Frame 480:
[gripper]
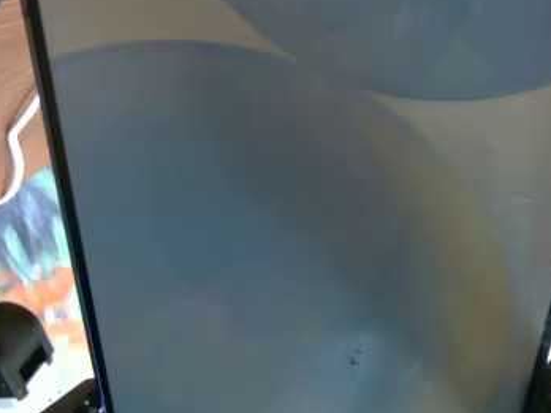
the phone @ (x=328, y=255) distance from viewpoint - 7.6 cm
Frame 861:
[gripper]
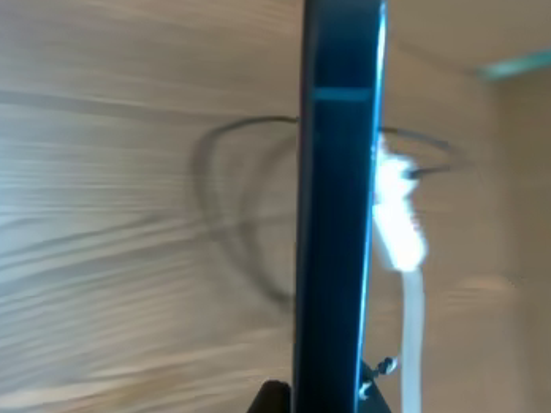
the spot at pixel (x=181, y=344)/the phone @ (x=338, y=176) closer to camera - the phone @ (x=338, y=176)
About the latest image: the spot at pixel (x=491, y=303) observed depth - 87.2 cm
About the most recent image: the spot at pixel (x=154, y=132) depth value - 46.0 cm
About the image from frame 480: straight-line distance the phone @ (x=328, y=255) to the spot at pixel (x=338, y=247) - 0.2 cm
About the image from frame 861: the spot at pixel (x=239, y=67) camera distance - 54.0 cm
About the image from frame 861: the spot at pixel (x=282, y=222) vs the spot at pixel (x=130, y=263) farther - the spot at pixel (x=282, y=222)
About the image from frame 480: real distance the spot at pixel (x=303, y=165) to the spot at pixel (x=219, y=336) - 3.1 cm
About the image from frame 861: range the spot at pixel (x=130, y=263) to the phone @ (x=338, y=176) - 39.1 cm
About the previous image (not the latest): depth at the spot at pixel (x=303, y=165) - 7.1 cm
